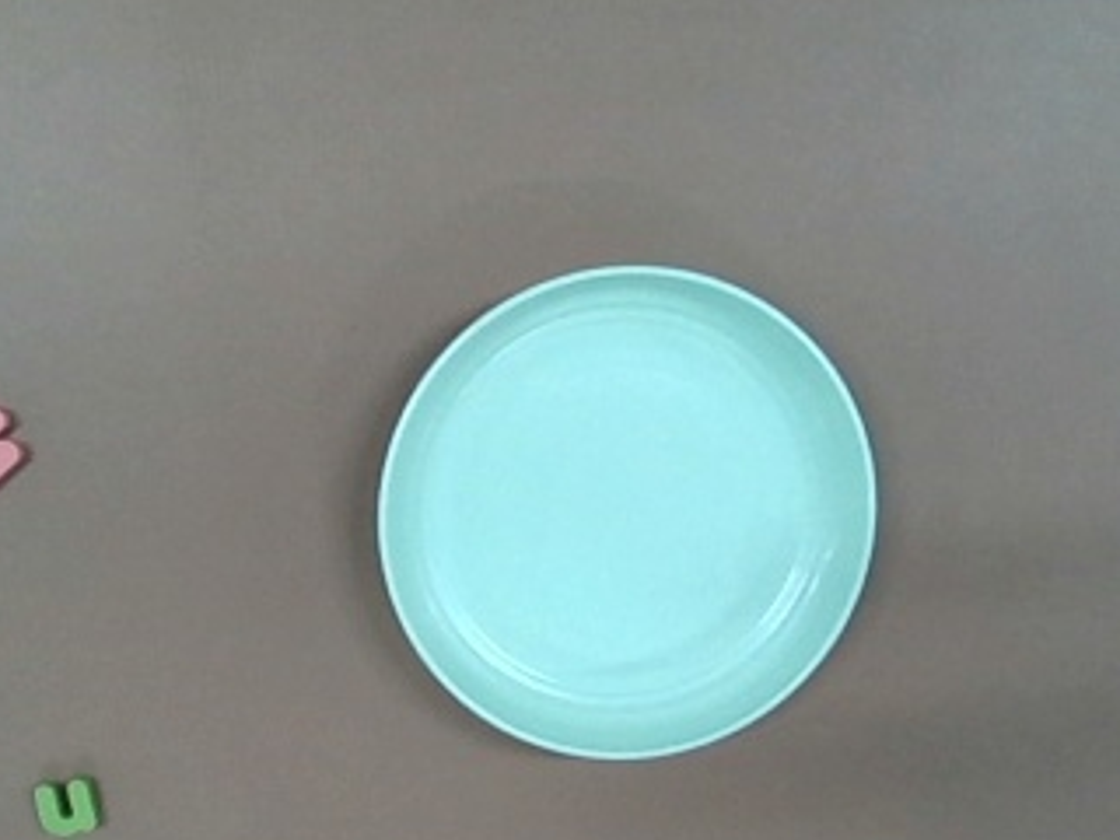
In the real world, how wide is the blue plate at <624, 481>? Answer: That'd be about 198 millimetres.
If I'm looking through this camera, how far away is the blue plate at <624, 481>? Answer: Roughly 556 millimetres from the viewpoint.
